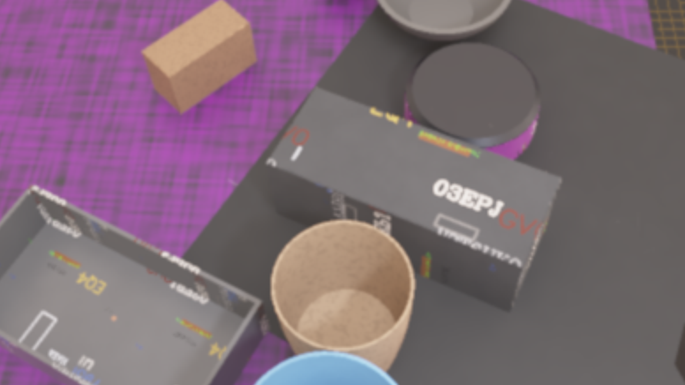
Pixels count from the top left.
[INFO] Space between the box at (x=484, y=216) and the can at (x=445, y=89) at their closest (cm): 1.4
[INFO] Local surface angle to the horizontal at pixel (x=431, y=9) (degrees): 0
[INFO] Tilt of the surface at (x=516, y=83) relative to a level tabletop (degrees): 0
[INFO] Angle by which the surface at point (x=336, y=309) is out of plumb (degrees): 90
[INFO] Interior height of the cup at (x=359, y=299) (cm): 6.8
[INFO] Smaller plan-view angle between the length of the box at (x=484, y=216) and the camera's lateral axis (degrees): 27
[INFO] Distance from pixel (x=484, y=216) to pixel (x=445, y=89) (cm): 11.0
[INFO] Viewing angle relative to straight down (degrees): 32
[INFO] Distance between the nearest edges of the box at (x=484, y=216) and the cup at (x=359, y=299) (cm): 2.1
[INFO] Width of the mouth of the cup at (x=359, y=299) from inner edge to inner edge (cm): 6.8
